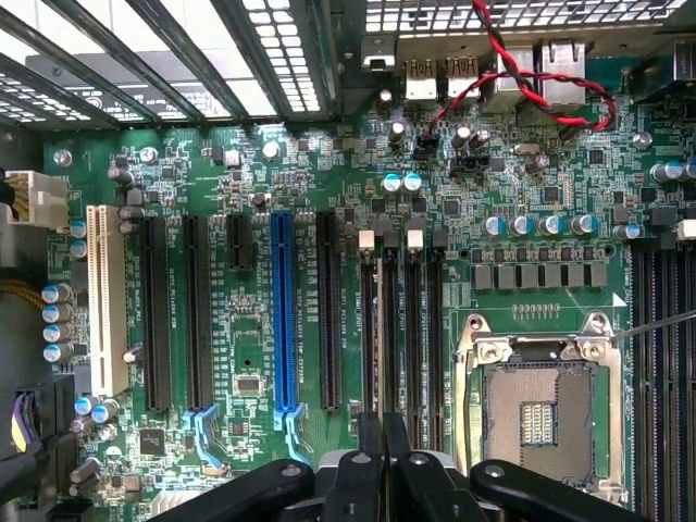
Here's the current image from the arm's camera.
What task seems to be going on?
A robot or gripper seems to be working on a computer motherboard, perhaps to assemble or service it.
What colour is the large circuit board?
The circuit board is green.
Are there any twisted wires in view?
Yes, near the top.
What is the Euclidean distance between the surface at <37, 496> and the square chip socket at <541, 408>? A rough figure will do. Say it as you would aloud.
Twenty-two centimetres
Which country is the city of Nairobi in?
Kenya
